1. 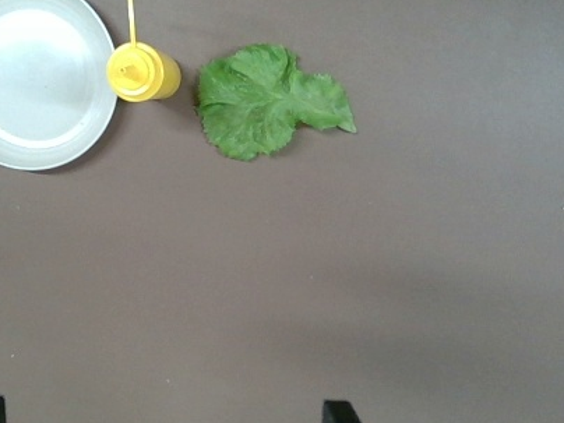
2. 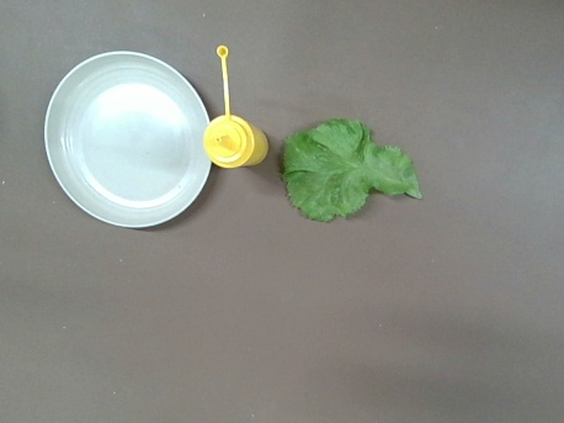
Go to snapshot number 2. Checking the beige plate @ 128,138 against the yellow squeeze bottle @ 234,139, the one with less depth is the yellow squeeze bottle.
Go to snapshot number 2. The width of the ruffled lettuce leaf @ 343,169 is 0.145 metres.
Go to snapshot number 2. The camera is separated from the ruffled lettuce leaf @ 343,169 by 0.565 metres.
